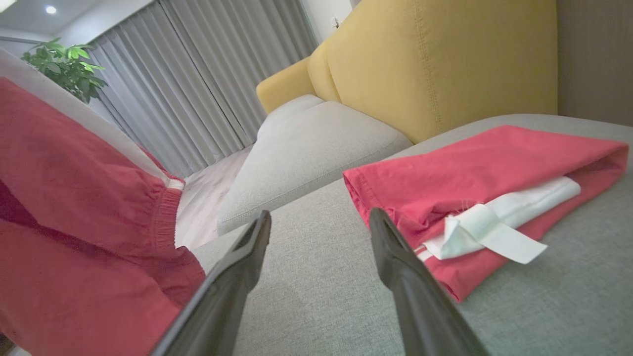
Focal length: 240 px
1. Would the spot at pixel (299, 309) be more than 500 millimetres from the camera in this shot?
No
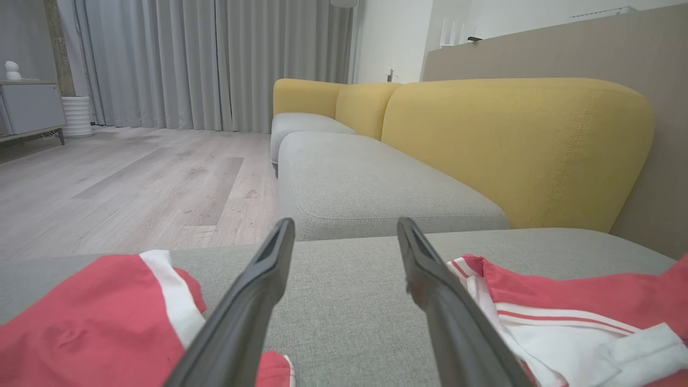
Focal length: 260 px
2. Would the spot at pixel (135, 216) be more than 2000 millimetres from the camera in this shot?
No
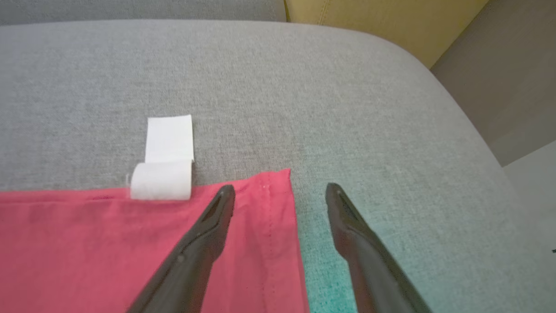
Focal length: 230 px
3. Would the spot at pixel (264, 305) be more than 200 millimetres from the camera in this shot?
No
